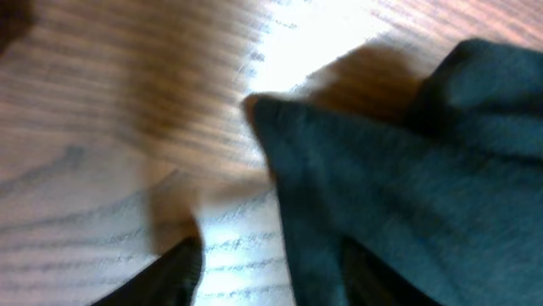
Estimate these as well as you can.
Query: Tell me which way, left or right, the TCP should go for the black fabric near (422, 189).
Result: The black fabric near (422, 189) lies to the gripper's right.
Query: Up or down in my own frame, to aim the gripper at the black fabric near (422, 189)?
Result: For pointing at the black fabric near (422, 189), the required vertical shift in the end effector's frame is up.
